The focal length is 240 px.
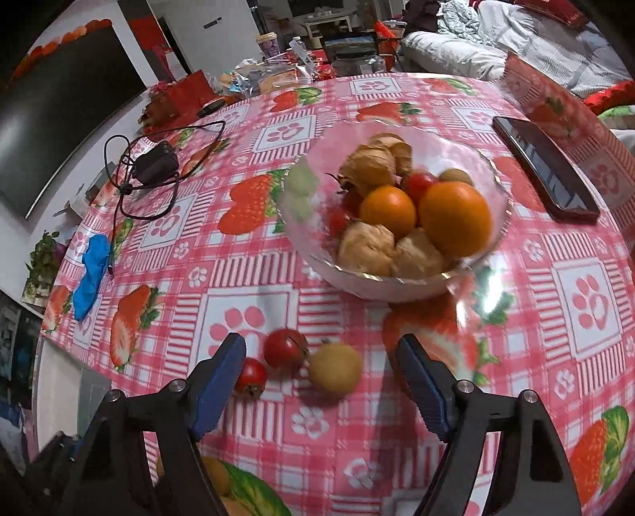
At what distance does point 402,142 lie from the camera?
13.6 centimetres

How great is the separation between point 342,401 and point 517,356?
0.332ft

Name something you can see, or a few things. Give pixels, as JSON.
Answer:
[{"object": "glass bowl", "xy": [313, 237]}]

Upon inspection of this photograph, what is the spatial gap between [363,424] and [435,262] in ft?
0.28

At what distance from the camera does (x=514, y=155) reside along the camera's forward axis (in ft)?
0.55

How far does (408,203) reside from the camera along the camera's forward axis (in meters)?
0.12

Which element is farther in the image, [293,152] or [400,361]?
[293,152]

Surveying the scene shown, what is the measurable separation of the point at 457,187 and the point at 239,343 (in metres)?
0.12

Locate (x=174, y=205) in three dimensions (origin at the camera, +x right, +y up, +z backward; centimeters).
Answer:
(-17.0, 7.6, -24.2)

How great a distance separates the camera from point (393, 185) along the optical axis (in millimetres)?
129

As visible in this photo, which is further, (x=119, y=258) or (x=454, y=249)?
(x=119, y=258)

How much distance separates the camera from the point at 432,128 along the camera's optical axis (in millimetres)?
209

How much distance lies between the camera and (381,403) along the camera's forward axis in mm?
107

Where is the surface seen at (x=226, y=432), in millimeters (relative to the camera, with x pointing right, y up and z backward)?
(-55, -94, -114)

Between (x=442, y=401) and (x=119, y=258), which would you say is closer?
(x=442, y=401)

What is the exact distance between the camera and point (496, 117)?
192 millimetres

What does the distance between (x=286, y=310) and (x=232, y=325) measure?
0.04 m

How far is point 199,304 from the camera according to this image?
16.3 centimetres
